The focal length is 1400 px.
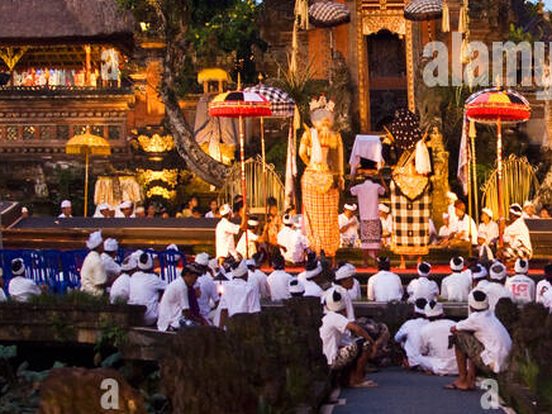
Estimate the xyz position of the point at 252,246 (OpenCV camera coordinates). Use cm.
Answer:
(-36, 63, 2312)

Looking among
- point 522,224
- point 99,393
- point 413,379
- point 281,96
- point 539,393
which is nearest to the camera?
point 99,393

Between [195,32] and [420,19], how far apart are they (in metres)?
12.7

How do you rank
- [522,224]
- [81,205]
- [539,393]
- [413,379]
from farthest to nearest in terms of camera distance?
1. [81,205]
2. [522,224]
3. [413,379]
4. [539,393]

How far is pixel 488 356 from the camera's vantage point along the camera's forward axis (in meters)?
15.6

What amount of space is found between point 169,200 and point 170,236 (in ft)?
22.1

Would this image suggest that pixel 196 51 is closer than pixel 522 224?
No

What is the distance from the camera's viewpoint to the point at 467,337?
15820 millimetres

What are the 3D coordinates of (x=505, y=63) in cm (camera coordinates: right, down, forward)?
(507, -317, 3085)

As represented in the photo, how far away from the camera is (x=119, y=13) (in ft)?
137

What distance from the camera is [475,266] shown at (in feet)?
64.4

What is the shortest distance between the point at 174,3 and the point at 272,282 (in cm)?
1481

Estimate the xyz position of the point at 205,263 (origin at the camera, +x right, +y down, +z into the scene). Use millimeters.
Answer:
(-859, 706, 17971)

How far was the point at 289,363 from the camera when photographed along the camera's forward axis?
13.5m

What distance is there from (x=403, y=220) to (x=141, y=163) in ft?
30.2

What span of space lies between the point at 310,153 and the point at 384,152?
13.5 feet

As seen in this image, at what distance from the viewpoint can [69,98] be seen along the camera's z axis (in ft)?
112

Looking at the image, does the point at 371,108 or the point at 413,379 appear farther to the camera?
the point at 371,108

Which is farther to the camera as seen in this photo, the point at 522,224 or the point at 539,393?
the point at 522,224

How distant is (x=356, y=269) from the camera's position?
23669mm

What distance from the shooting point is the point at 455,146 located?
2914 centimetres

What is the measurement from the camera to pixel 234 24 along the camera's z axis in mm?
47706

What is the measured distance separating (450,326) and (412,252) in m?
8.10
